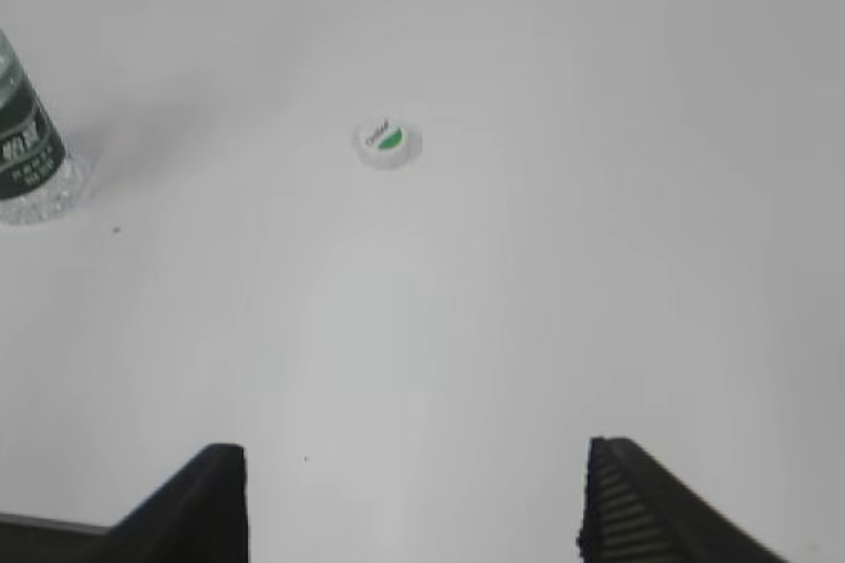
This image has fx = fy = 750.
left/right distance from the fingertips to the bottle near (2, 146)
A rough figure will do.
About 8 inches left.
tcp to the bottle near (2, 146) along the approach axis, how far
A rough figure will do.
11 inches forward.
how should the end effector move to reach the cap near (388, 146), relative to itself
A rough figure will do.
The fingertips need to go 0 inches left, 0 inches up and 12 inches forward.
